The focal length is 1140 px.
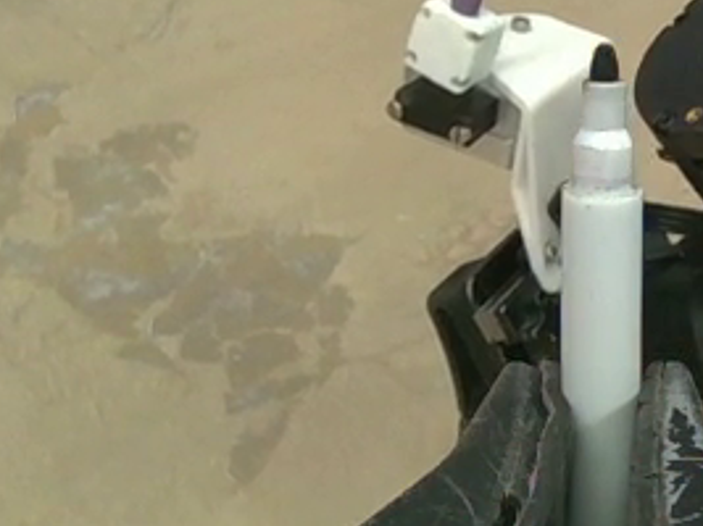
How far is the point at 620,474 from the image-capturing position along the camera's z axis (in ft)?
0.40

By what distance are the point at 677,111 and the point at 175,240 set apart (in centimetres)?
29.1

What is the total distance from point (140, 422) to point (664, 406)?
1.082 feet

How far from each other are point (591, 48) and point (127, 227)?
238mm

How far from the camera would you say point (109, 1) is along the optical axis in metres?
0.56

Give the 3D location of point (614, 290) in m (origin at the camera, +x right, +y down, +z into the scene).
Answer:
(0.028, 0.003, 0.121)

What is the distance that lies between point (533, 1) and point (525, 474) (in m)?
0.54

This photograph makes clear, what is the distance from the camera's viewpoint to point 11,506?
0.41 m

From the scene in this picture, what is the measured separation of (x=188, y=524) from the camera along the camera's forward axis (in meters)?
0.41

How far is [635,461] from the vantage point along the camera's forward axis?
4.28 inches

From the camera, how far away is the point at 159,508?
0.41 m

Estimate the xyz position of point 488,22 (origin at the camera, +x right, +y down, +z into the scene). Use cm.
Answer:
(3.4, -6.0, 28.1)

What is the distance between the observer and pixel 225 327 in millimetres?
460

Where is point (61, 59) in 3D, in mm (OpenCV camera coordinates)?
(-120, -89, 538)

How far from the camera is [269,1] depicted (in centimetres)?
57.9

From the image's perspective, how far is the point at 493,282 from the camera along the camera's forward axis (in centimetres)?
30.4
